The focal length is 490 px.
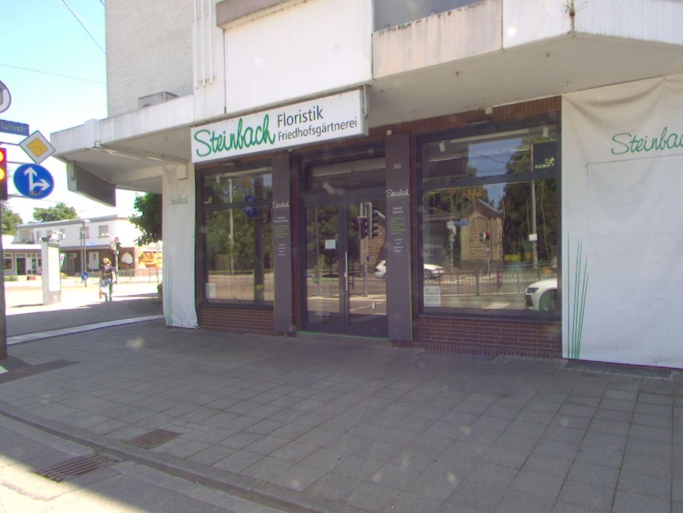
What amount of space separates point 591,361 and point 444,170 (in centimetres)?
494

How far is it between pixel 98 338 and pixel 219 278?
2.49 m

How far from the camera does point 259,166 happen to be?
925cm

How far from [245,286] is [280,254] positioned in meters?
2.02

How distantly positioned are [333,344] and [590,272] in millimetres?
3949

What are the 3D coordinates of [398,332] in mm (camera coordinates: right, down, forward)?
(862, 1104, 7301)

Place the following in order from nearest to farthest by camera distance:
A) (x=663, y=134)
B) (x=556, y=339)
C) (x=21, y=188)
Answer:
1. (x=663, y=134)
2. (x=556, y=339)
3. (x=21, y=188)

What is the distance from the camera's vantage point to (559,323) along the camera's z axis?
614cm

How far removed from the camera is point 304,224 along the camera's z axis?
8629mm

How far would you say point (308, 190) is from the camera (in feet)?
29.1

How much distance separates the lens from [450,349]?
22.8 ft

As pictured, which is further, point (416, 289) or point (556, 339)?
point (416, 289)

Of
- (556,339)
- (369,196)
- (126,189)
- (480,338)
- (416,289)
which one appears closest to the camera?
(556,339)

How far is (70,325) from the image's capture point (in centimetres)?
1226

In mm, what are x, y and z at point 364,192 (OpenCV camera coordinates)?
(368, -992, 7921)

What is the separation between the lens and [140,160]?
33.5 ft

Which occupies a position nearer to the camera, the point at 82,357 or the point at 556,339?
the point at 556,339

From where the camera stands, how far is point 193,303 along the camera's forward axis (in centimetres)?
1010

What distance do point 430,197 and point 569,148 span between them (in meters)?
2.28

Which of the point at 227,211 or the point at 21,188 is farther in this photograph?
the point at 227,211

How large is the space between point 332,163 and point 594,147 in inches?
169

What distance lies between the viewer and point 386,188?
753cm

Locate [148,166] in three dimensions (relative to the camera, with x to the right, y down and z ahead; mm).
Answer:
(-4069, -1828, 10846)
